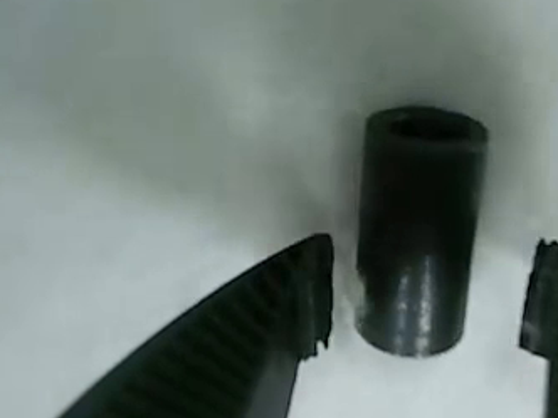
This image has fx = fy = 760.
In camera coordinates, the short black sleeve seen at x=417, y=230 has a depth of 4.2 in.
As the crow flies, the surface at x=330, y=324 to the short black sleeve seen at x=417, y=230 is 1.1 in.
The distance from the surface at x=518, y=227 to the surface at x=133, y=222 is 2.5 in.
In this image, the depth of the surface at x=518, y=227 is roughly 5.0 in.
